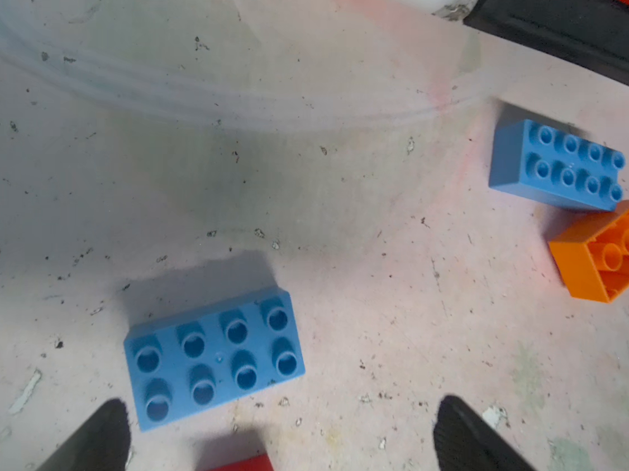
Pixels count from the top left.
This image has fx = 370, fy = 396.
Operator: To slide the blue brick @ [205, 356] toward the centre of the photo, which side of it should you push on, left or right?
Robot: left
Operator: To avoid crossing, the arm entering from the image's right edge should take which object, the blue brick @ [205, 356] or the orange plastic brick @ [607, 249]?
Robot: the orange plastic brick
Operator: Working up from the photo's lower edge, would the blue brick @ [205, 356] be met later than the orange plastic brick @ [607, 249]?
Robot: no
